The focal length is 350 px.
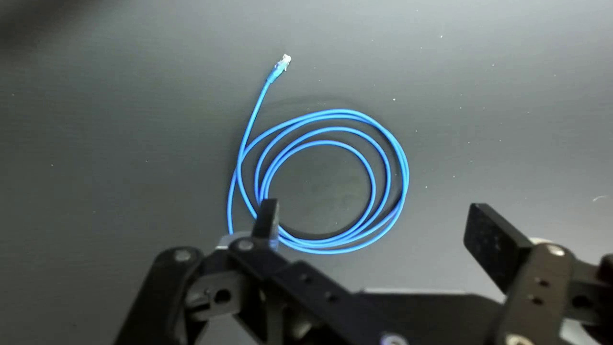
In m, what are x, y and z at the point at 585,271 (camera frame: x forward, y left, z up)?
(0.113, -0.089, -0.031)

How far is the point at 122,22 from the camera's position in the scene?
43.1 centimetres

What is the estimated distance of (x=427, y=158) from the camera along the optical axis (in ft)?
1.758

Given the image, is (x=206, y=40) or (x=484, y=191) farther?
(x=484, y=191)

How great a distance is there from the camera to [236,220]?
1.784 ft

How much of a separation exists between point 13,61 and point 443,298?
0.554m

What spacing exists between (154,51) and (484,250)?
1.456 ft

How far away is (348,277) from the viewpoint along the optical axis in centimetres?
60.5

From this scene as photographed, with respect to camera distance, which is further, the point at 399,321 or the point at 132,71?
the point at 132,71

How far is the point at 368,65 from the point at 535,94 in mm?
256

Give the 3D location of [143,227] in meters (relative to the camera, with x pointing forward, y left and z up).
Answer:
(0.534, 0.251, -0.081)

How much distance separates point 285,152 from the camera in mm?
506

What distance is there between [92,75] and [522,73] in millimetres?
584

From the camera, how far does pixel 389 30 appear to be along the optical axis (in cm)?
46.4

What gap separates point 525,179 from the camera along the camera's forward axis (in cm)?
56.9

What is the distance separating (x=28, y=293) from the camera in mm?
558

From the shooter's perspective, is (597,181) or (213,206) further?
(597,181)

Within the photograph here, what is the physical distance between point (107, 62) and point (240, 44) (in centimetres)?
16.9

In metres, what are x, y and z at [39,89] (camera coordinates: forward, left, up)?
(0.449, 0.345, 0.108)

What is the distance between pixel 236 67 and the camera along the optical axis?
462 mm

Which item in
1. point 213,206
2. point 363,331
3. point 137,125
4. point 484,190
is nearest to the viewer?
point 363,331

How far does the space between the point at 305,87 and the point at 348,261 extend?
297 mm

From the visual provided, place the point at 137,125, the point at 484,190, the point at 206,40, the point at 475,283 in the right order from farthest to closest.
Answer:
1. the point at 475,283
2. the point at 484,190
3. the point at 137,125
4. the point at 206,40
